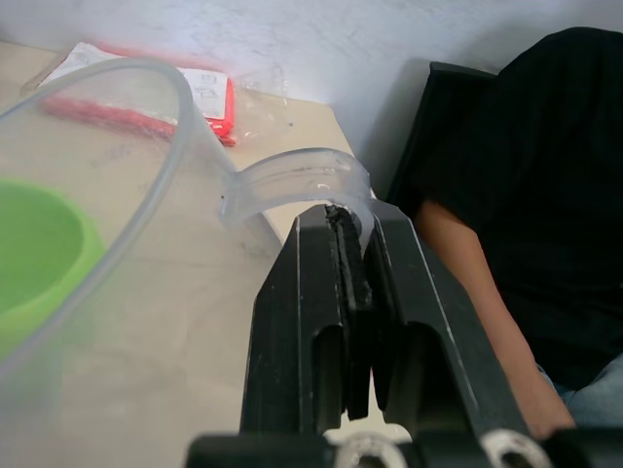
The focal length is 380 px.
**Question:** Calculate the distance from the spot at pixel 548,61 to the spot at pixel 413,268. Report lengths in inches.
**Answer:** 24.3

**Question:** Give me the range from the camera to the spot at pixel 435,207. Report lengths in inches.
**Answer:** 22.6

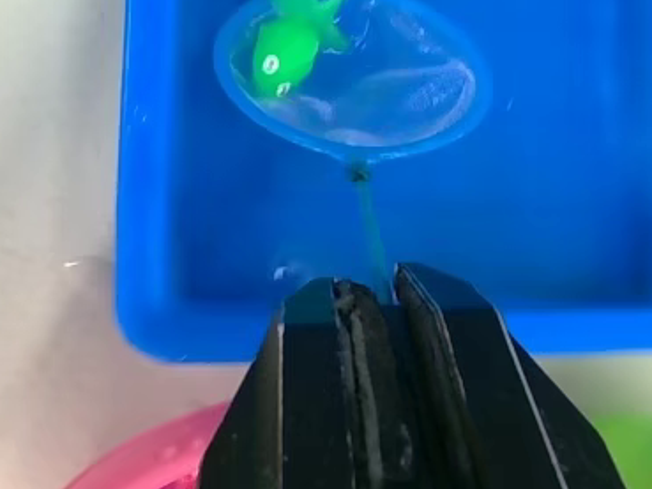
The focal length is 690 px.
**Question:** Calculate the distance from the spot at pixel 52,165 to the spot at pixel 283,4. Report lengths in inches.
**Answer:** 3.1

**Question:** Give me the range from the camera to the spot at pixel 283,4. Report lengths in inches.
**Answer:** 7.4

